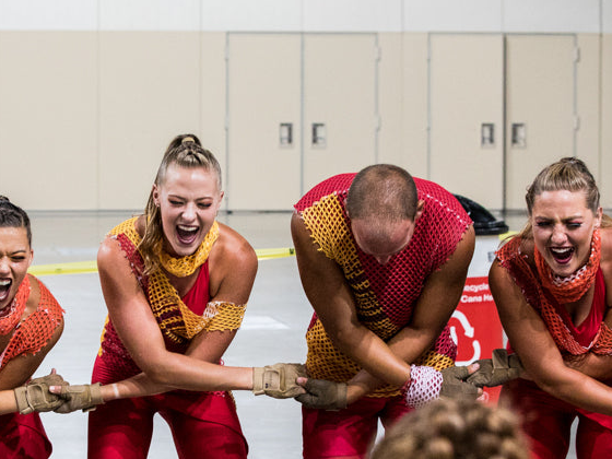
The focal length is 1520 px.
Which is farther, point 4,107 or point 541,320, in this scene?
point 4,107

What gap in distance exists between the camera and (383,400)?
4.97 metres

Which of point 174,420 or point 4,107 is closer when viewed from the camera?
point 174,420

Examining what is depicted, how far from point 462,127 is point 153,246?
18.3 meters

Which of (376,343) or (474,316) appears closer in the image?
(376,343)

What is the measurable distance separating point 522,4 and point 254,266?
1814 cm

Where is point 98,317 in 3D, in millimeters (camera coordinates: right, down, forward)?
(-1636, 694, 11960)

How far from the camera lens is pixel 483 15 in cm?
2234

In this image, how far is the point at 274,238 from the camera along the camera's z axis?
18669mm

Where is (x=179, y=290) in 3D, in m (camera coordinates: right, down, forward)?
(-0.40, 0.19, 4.85)

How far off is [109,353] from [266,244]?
1290cm

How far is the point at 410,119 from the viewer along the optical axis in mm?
22682

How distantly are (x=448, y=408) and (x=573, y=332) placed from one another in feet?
9.46

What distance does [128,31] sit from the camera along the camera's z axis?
70.6 ft

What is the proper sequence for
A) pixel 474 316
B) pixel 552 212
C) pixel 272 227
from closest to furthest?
pixel 552 212, pixel 474 316, pixel 272 227

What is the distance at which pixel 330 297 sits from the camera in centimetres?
485

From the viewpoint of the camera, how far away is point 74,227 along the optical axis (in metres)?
19.9

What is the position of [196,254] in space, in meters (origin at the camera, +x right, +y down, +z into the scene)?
(-0.35, 0.08, 4.82)

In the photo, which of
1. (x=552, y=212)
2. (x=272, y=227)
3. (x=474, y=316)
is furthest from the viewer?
(x=272, y=227)

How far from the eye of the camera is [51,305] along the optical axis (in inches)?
187

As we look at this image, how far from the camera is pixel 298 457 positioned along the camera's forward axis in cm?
807

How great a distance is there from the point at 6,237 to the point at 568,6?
62.2 ft

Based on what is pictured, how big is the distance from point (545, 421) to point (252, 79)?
17.5m
